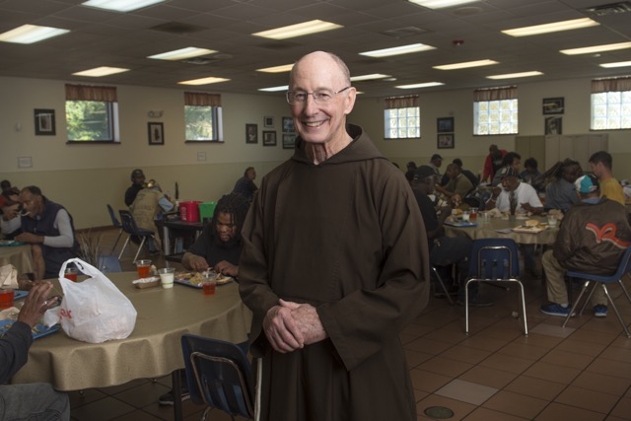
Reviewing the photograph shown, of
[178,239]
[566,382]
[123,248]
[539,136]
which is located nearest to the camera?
[566,382]

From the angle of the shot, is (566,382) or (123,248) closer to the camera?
(566,382)

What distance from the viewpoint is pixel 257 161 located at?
15.9 m

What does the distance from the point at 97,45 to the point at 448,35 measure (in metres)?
4.74

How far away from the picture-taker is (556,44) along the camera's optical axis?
920 cm

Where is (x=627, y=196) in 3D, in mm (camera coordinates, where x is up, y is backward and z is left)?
(185, -8195, -4190)

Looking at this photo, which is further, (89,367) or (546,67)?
(546,67)

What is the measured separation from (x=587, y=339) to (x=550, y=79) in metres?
10.3

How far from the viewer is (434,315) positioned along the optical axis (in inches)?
212

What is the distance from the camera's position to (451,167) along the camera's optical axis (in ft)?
33.7

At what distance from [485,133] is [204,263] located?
12621 mm

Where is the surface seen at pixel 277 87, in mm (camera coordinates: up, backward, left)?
(2830, -14016, 872)

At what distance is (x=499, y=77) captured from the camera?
13.1 meters

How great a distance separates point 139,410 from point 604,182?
15.4 ft

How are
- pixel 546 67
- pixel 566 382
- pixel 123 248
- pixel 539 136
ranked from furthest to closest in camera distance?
pixel 539 136, pixel 546 67, pixel 123 248, pixel 566 382

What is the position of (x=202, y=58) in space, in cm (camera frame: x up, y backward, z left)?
(241, -968, 179)

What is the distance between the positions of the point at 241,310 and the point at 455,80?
459 inches

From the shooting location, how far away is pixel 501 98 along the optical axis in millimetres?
14648

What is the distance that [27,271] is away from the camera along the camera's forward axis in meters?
4.83

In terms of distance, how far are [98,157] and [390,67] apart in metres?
6.01

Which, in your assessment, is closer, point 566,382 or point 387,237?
point 387,237

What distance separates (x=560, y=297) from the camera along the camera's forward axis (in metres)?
5.27

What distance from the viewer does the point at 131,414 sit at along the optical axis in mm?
3459
